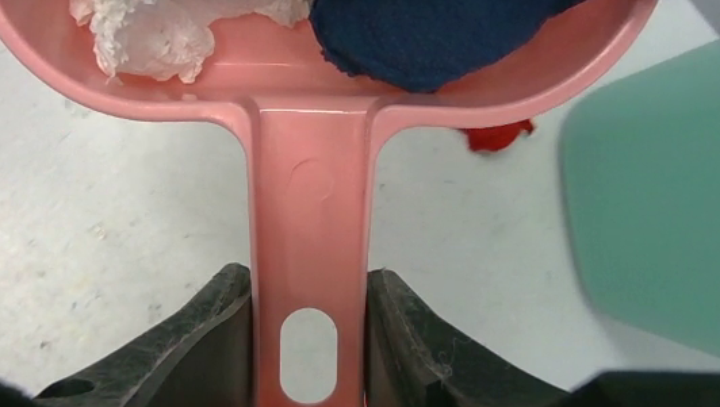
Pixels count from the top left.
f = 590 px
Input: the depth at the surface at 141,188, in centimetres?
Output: 38.4 centimetres
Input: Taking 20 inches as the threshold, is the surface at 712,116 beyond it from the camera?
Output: no
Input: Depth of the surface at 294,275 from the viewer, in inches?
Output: 4.9 inches
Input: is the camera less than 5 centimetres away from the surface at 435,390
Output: no
